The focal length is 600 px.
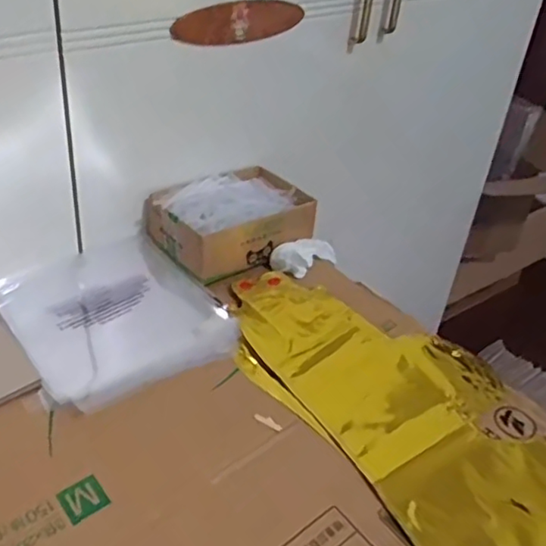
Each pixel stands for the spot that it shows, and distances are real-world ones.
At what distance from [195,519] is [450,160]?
106.8 cm

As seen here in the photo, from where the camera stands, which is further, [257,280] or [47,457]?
[257,280]

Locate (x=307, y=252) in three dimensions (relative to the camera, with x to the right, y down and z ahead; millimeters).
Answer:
(44, -28, 798)

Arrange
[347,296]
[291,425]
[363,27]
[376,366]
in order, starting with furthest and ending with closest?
[363,27]
[347,296]
[376,366]
[291,425]

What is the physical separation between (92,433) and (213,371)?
0.447 feet

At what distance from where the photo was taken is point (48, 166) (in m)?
0.677

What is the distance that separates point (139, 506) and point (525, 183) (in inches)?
61.33

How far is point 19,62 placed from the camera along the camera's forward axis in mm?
593

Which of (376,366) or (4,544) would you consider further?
(376,366)

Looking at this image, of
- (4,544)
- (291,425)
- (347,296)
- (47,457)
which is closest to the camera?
(4,544)

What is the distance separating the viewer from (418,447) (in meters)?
0.576

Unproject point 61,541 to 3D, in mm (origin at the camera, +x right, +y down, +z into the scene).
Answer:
(-163, 205, 474)

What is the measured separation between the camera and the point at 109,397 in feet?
1.874

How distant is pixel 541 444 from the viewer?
1.992 feet

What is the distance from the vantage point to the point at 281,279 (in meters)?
0.760

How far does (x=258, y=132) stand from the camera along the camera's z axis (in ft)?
5.015

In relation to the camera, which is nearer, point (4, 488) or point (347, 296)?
point (4, 488)

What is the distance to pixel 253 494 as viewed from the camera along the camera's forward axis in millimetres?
521

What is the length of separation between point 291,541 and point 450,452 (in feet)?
0.574

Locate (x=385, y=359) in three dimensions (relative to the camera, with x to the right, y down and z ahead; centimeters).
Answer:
(11.8, 9.0, 66.2)

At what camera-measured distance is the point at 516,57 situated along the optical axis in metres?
1.182

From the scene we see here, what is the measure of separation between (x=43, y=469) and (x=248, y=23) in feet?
1.808

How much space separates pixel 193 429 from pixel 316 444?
113 millimetres
